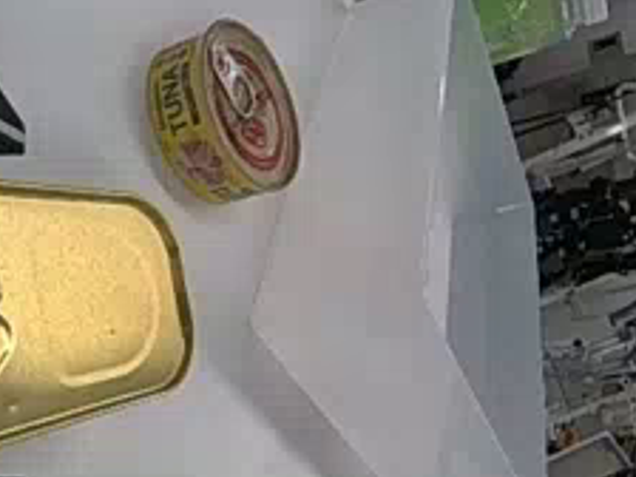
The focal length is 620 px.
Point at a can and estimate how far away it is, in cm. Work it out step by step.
Position in the image: (222, 106)
Edges: (193, 37), (252, 194)
Size in pixels = sqrt((252 - 193)^2 + (194 - 37)^2) = 168 px
Real size: about 6.8 cm
Depth = focal length * real size / size in pixels = 620 * 6.8 / 168 = 25.1 cm
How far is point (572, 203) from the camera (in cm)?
285.4
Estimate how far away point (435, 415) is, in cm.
32.2
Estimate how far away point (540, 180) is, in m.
3.34
